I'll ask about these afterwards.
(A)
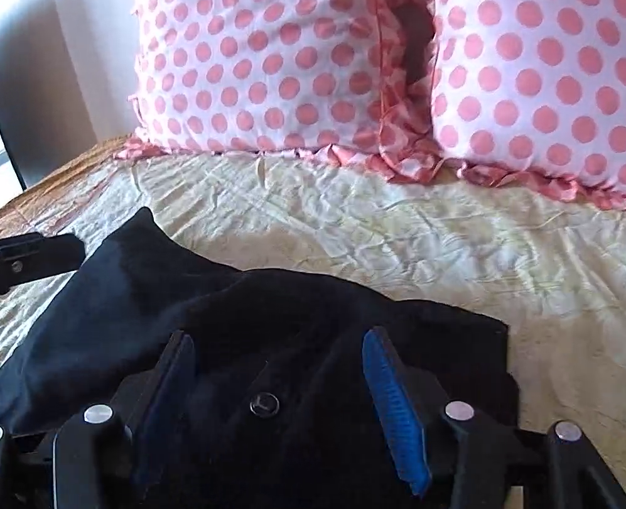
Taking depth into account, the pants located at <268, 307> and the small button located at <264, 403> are 0.066 m apart.
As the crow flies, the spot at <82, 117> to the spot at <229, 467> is 0.942 m.
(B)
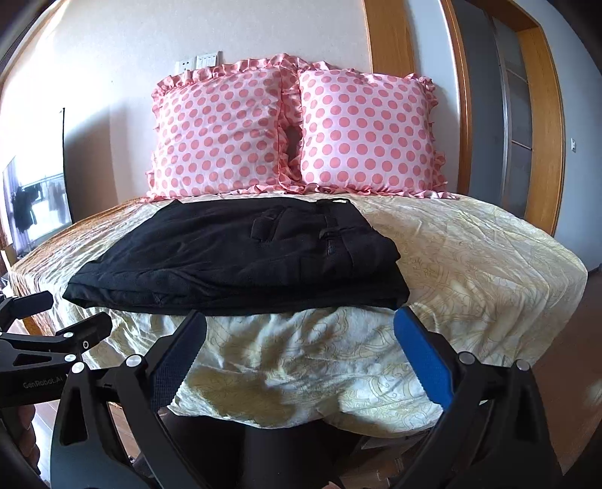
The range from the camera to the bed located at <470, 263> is 0.217 m.
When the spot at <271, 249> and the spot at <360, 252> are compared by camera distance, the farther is the spot at <271, 249>.
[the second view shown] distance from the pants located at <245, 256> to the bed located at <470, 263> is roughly 0.244 m
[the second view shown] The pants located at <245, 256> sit 0.180 m from the camera.
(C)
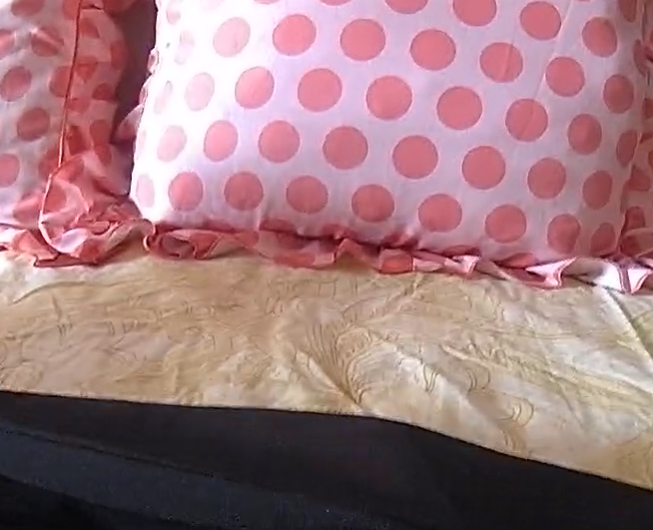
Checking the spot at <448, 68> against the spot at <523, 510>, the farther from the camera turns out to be the spot at <448, 68>.
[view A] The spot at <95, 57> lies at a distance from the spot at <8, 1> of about 0.407 m.
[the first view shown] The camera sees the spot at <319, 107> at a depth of 0.444 m.
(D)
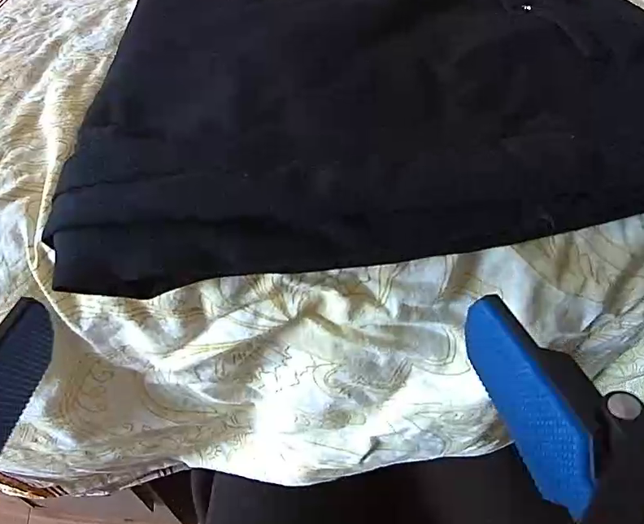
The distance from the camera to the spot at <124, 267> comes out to 0.129 m.
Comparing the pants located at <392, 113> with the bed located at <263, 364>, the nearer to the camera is the pants.
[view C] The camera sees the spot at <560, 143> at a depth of 0.377 m.
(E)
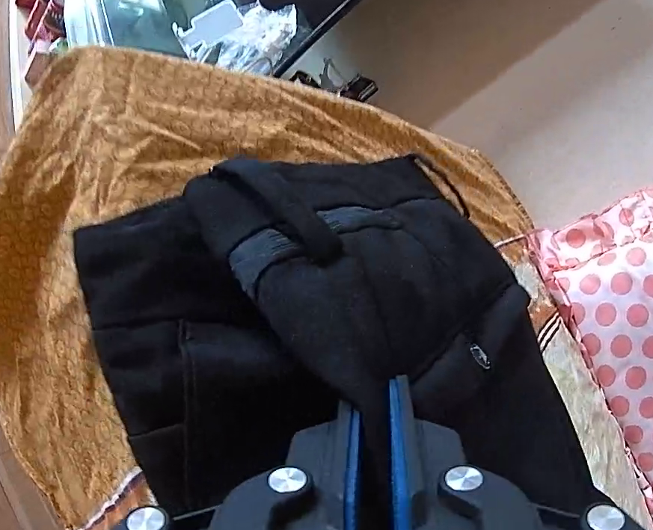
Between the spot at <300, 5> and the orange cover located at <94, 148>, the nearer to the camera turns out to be the orange cover located at <94, 148>.
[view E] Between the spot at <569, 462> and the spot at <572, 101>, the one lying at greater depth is the spot at <572, 101>.
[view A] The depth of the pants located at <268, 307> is 0.231 m.
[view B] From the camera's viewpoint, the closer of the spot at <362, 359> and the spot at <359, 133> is the spot at <362, 359>.
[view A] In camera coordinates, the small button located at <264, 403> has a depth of 0.180 m.
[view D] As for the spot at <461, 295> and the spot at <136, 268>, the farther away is the spot at <461, 295>.
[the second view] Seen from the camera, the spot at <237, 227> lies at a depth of 0.225 m.
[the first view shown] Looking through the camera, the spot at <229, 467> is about 0.151 m away.
